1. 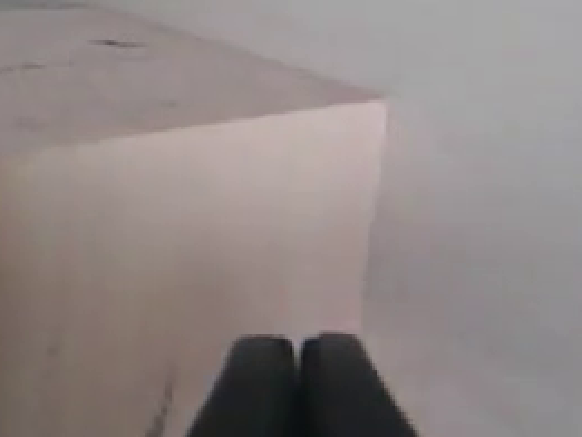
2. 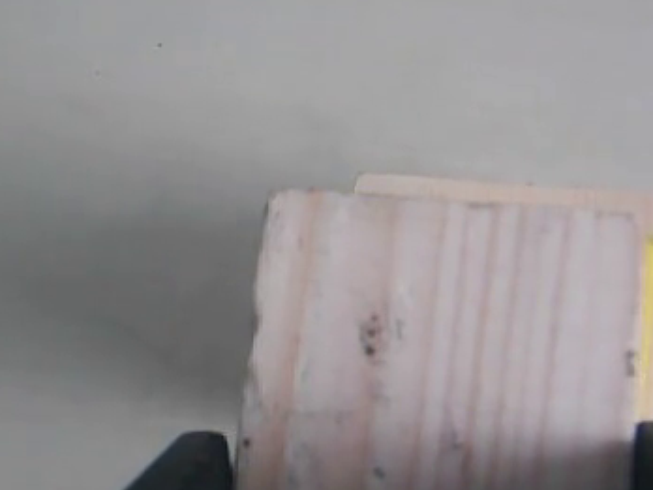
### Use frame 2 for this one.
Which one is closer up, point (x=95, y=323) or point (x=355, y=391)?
Point (x=355, y=391)

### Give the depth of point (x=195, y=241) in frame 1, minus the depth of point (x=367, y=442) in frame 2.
45 millimeters

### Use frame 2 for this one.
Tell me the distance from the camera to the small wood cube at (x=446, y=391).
112 millimeters

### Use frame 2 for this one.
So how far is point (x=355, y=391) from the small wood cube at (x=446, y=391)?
11 millimeters

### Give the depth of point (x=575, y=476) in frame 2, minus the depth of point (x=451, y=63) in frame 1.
-65 millimeters

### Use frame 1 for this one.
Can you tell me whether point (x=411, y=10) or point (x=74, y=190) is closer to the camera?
Point (x=74, y=190)

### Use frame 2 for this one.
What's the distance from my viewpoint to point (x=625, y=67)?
296 millimeters

